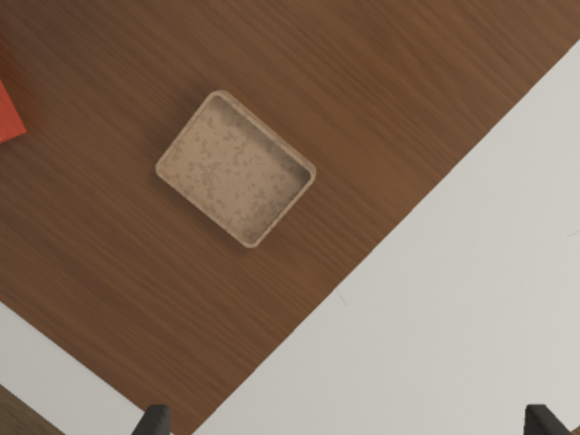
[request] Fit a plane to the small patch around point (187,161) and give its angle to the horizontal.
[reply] About 0°
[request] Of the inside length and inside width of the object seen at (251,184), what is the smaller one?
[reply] About 56 mm
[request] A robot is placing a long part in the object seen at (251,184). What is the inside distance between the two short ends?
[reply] About 69 mm
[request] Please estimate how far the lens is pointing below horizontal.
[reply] About 71°
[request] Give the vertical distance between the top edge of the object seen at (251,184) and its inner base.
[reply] About 8 mm
